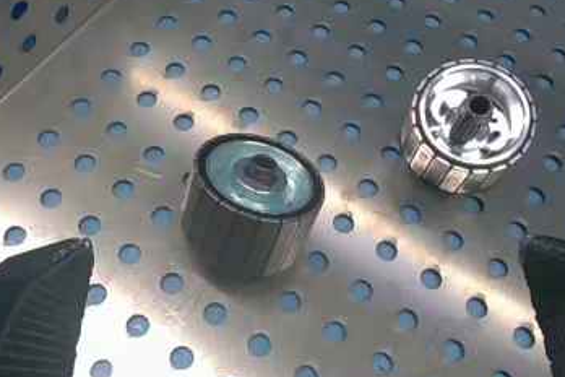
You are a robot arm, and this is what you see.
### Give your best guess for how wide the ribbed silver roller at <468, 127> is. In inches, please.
Just about 1.6 in.

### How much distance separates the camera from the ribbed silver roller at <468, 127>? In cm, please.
About 21.1 cm from the camera.

